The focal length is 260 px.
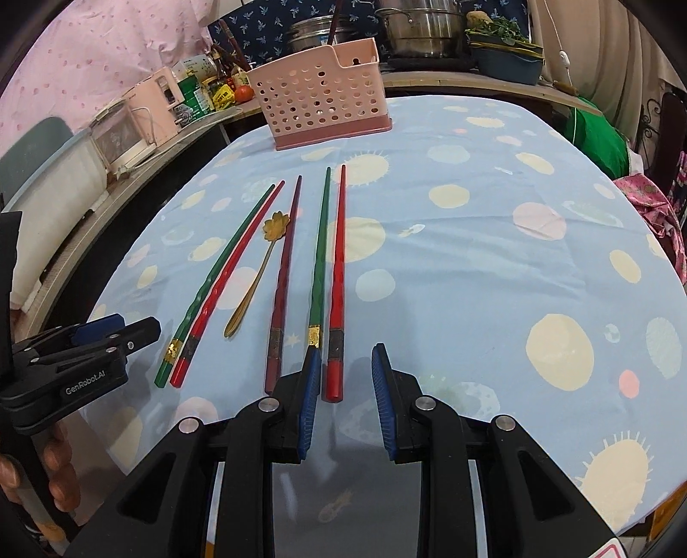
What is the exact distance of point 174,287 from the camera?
0.215 metres

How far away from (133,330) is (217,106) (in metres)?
1.086

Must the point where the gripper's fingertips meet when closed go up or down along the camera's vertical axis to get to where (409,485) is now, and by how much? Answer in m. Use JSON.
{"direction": "down", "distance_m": 0.049}

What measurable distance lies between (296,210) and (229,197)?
0.126 meters

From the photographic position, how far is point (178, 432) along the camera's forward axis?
0.056m

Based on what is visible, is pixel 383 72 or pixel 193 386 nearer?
pixel 193 386

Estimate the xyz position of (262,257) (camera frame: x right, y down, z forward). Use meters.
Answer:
(-0.067, -0.025, 0.207)

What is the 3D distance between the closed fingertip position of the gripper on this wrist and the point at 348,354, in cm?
0.9

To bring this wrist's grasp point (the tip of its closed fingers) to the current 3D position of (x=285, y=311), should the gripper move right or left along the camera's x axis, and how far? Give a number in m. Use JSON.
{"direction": "left", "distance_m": 0.039}

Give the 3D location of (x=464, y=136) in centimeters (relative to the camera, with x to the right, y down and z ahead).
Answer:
(15.1, -19.3, 27.3)

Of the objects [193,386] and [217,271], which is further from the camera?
[217,271]

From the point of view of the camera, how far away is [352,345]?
141mm

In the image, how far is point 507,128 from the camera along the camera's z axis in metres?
0.280

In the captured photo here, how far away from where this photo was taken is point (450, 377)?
11.7 cm

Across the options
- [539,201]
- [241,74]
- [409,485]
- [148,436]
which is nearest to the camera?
[409,485]

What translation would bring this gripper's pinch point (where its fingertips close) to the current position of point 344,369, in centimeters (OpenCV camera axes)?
(-0.2, 0.5, 0.4)

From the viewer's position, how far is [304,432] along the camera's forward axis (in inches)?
2.67

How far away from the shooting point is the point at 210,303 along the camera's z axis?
186 millimetres

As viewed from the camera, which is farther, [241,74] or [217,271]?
[241,74]

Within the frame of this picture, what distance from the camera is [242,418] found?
66 mm

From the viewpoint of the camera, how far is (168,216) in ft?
1.085

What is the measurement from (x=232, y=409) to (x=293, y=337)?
0.057 m

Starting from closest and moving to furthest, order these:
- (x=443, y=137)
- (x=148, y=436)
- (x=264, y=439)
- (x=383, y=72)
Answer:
(x=264, y=439), (x=148, y=436), (x=443, y=137), (x=383, y=72)

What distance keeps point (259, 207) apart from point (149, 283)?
0.489ft

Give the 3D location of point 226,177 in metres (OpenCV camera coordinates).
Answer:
(-0.185, -0.173, 0.358)

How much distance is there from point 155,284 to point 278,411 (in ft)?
0.796

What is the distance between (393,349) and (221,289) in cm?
14.0
